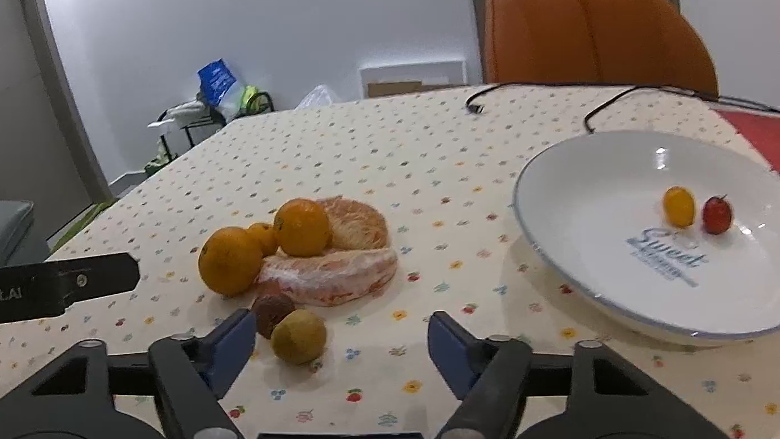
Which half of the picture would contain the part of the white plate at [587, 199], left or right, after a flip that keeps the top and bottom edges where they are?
Left
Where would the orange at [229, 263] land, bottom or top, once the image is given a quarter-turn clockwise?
Top
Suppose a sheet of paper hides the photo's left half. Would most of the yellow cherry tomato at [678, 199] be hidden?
No
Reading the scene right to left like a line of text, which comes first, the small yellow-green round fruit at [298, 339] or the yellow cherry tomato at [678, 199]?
The yellow cherry tomato
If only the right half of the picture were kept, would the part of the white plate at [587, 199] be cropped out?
No
